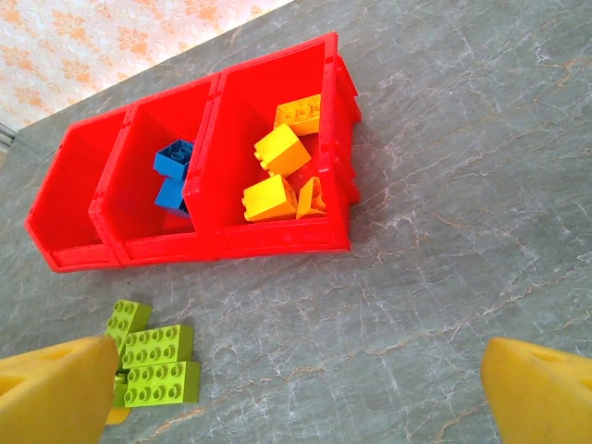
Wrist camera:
Query: Find the real distance, not the image one, between the surface at (374, 107) and the surface at (538, 241).
1. 6.3 cm
2. 19.0 cm
3. 10.9 cm
4. 33.0 cm
Result: 2
Query: What's the camera's distance to the surface at (120, 53)?
1. 61.0 cm
2. 87.0 cm
3. 177.2 cm
4. 124.2 cm
Result: 1
Query: How much extra distance from the camera does the surface at (254, 325) have compared with the surface at (90, 395)?
1. 38.2 cm
2. 22.6 cm
Result: 2
